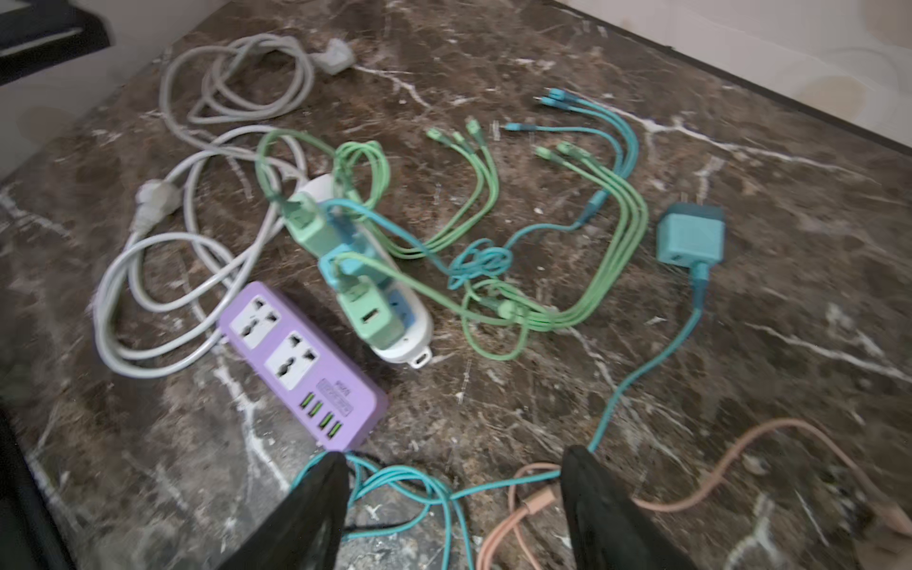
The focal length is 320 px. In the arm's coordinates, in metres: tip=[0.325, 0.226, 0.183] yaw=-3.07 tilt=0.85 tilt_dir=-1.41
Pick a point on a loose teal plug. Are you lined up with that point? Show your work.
Loose teal plug: at (690, 237)
Where the gripper would land if it went straight down: (475, 436)
Gap right in the image: about 0.181 m
Gap up in the image: about 0.139 m
Image right, in the arm's axes = (cos(yaw), sin(yaw)) = (cos(-3.07), sin(-3.07)) = (-0.997, -0.072)
Image up, in the arm's axes = (-sin(yaw), cos(yaw)) = (0.072, -0.997)
Move = gap right * image right + gap up * image up = 0.181 * (-0.997, -0.072) + 0.139 * (0.072, -0.997) = (-0.170, -0.152) m
Target = tip + move = (0.325, 0.226) + (-0.170, -0.152) = (0.155, 0.074) m
Length of the move = sqrt((-0.170)^2 + (-0.152)^2) = 0.228 m
Lined up (within 0.02 m)? 0.228 >= 0.02, so no
